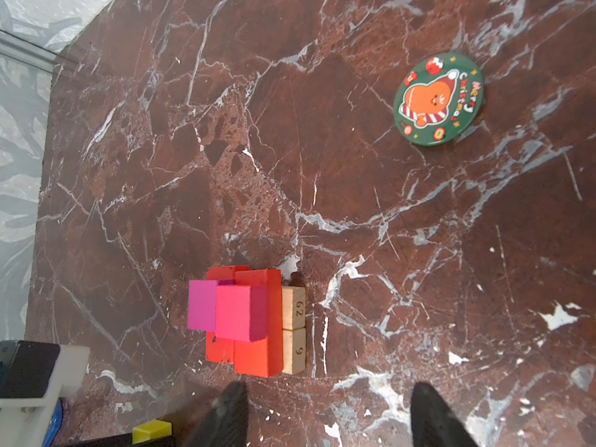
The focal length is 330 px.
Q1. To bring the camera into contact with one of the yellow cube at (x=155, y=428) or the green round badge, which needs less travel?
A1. the green round badge

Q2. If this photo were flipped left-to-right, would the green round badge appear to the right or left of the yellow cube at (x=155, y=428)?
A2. left

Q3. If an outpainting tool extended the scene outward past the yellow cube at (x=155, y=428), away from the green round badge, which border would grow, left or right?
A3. left

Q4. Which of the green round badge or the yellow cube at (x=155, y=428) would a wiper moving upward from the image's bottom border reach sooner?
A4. the yellow cube

